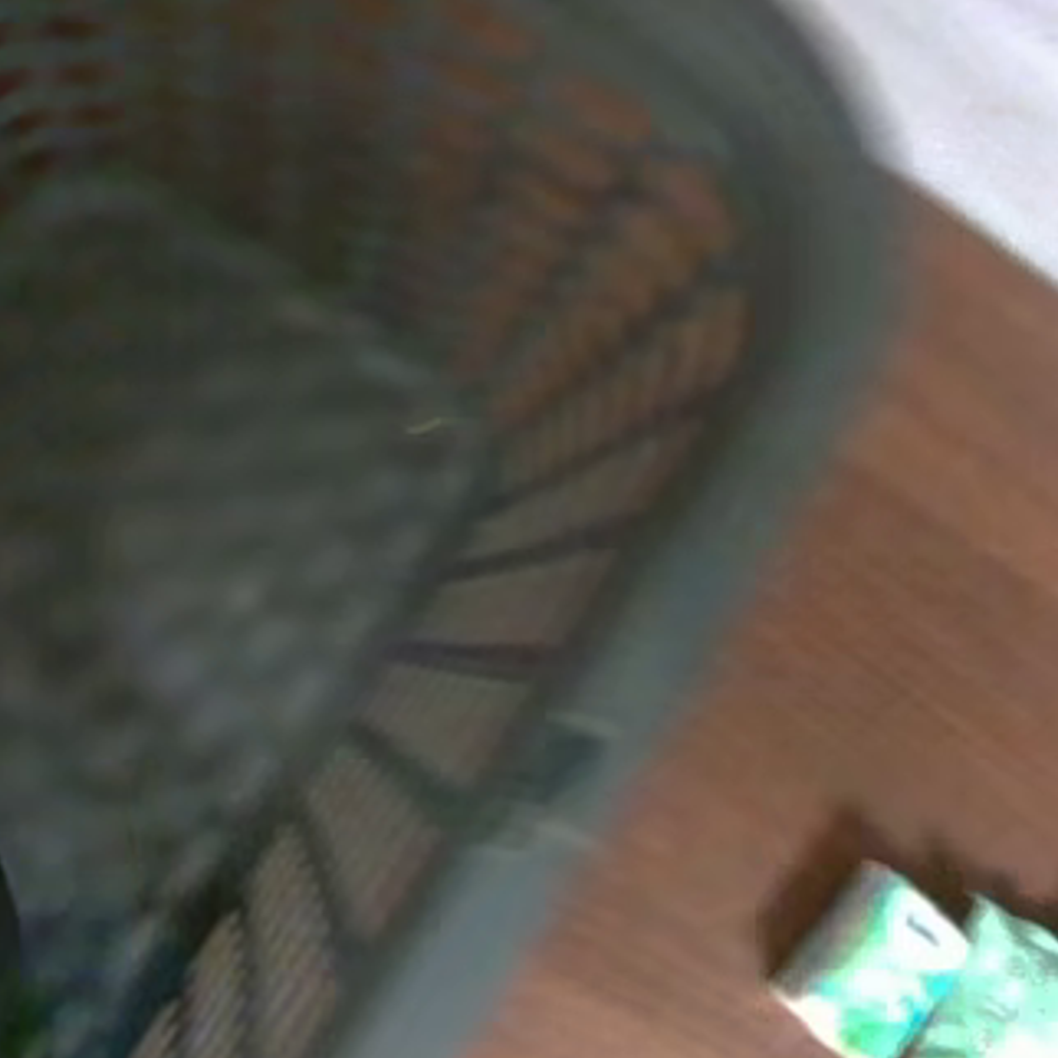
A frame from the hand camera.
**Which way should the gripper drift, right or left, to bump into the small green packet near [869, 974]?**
Right.

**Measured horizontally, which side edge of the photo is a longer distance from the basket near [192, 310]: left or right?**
Right.

